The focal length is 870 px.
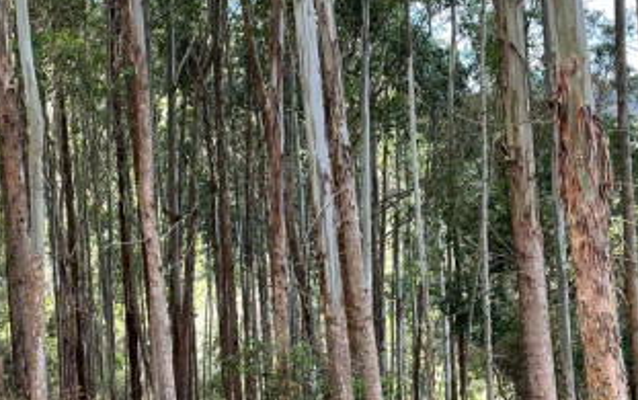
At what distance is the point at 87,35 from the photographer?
16749 millimetres

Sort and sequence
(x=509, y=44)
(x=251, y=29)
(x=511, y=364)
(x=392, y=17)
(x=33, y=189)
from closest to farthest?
1. (x=509, y=44)
2. (x=33, y=189)
3. (x=251, y=29)
4. (x=392, y=17)
5. (x=511, y=364)

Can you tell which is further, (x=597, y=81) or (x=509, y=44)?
(x=597, y=81)

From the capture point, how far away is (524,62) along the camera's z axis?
298 inches

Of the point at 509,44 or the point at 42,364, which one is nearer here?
the point at 509,44

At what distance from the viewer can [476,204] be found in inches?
684

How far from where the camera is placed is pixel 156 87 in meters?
19.0

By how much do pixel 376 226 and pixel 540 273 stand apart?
1085 cm

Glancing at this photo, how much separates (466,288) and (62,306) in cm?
859

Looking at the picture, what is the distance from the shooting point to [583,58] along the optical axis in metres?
6.03

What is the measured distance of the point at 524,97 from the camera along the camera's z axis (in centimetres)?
784

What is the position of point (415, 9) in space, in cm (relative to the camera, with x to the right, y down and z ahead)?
(203, -393, 1800)

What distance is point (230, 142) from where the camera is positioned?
20593 millimetres

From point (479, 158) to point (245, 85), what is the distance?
5.77m

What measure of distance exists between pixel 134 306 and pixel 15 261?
5.40 m

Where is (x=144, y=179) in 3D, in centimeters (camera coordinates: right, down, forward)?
(-193, -22, 1010)

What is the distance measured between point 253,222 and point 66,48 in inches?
298

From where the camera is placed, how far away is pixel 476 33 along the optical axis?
18.1 metres

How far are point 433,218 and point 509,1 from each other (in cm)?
1220

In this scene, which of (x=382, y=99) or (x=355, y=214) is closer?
(x=355, y=214)

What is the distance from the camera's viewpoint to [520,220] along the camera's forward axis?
26.9 feet

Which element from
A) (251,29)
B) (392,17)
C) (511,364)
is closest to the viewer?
(251,29)

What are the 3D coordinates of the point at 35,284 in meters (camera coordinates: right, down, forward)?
(-3.05, 0.93, 9.86)
